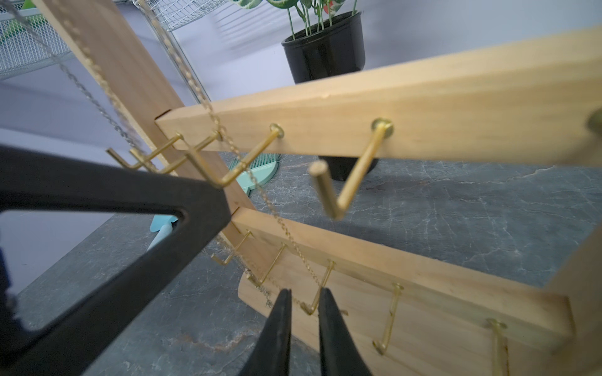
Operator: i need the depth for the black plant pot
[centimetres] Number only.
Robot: 20.6
